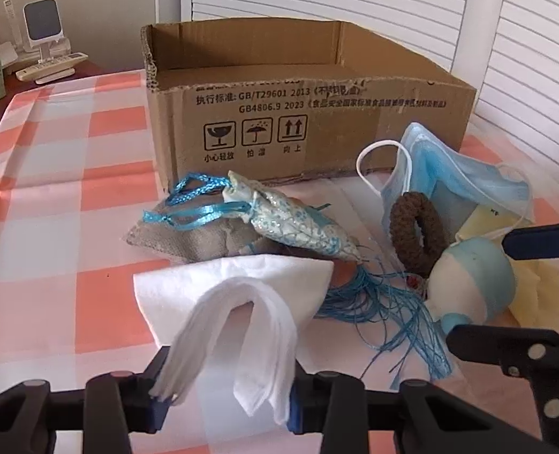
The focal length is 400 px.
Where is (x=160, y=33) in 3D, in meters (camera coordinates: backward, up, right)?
(-0.401, 0.222, -0.126)

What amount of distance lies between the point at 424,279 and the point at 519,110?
38.6cm

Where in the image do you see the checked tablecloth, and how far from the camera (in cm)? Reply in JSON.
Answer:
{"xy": [44, 224], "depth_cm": 23.1}

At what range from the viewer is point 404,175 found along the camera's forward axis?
0.803ft

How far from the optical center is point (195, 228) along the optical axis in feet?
0.690

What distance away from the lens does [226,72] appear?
0.438 m

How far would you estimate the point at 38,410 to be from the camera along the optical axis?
0.069m

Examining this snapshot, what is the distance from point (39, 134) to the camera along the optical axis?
1.055 ft

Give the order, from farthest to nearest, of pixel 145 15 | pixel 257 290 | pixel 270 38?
pixel 145 15, pixel 270 38, pixel 257 290

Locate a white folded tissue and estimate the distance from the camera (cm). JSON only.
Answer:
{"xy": [231, 299], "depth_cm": 15.1}

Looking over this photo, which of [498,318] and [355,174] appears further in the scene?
[355,174]

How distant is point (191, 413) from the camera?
154mm

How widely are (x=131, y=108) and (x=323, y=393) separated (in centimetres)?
35.9

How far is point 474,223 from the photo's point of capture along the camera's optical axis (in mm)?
244

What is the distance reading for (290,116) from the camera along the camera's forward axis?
25.2 cm

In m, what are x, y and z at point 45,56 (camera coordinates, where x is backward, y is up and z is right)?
(-0.622, 0.342, -0.433)

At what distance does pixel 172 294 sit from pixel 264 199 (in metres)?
0.067

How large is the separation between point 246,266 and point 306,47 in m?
0.397

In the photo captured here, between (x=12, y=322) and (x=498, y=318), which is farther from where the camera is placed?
(x=498, y=318)
